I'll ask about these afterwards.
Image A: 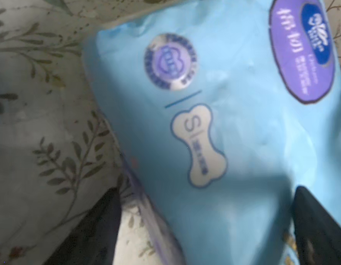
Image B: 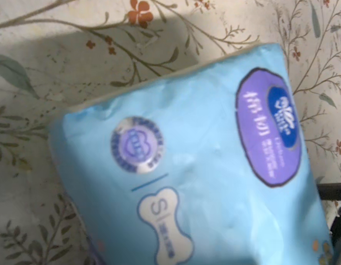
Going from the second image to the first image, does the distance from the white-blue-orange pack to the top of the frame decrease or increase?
decrease
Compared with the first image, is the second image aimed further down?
no
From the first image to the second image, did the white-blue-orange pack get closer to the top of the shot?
no
